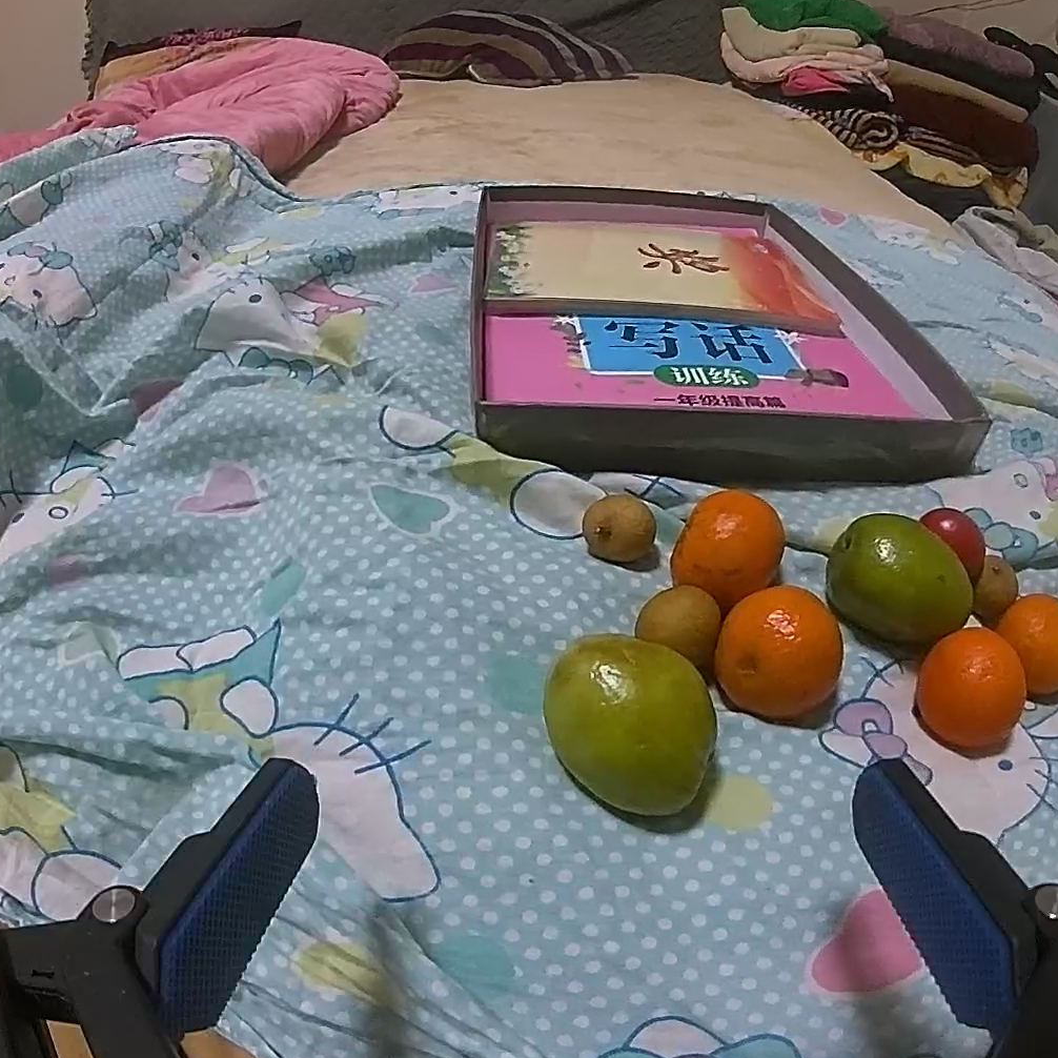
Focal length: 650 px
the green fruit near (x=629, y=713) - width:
4.3 centimeters
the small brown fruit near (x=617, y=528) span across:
2.4 centimeters
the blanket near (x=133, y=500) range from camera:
20.2 centimeters
